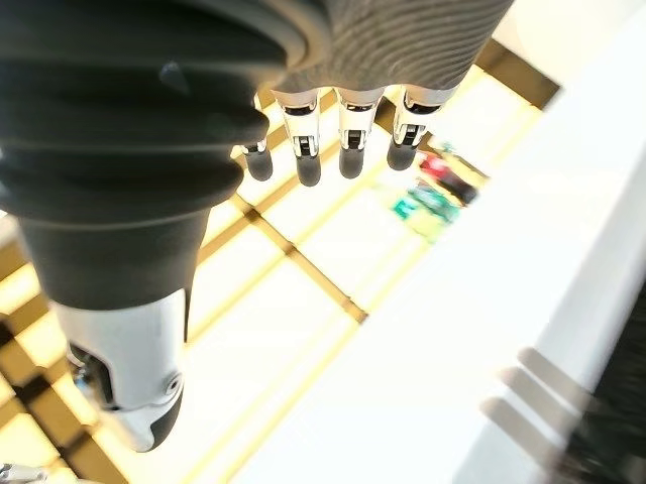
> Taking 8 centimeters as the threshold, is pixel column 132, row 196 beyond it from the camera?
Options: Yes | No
No
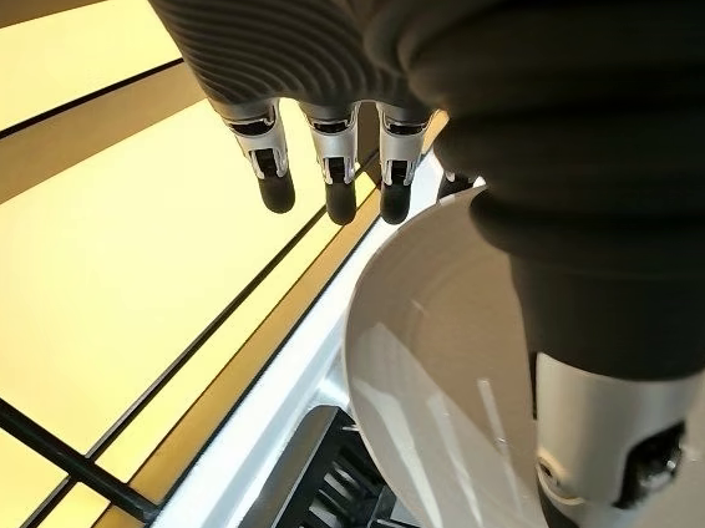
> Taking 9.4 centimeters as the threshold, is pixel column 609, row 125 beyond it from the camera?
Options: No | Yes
No
